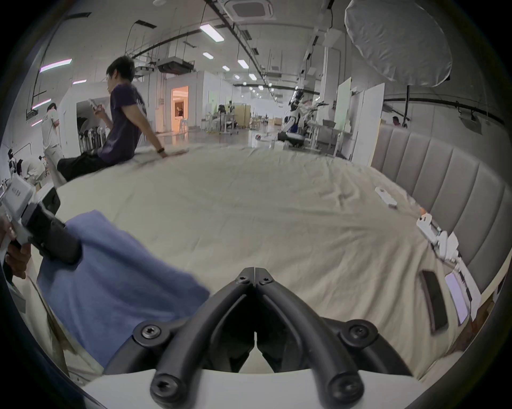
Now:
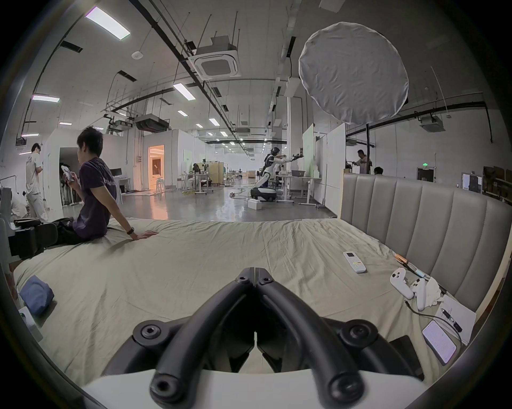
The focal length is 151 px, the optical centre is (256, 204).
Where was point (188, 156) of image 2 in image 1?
[213, 97]
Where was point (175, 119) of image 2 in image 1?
[200, 61]
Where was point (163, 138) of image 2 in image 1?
[187, 79]
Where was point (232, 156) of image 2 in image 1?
[259, 102]
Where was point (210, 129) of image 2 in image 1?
[237, 71]
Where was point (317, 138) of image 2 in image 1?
[353, 93]
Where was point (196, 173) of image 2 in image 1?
[222, 113]
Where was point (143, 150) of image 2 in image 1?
[165, 92]
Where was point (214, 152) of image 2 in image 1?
[240, 96]
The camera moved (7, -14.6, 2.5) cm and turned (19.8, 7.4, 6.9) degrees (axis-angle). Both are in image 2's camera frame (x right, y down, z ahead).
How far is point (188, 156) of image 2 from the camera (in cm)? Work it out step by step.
In image 1: (213, 97)
Lens distortion: too large to triangulate
Estimated depth ≈ 702.7 cm
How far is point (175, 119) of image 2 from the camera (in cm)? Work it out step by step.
In image 1: (200, 61)
Lens distortion: too large to triangulate
Estimated depth ≈ 627.6 cm
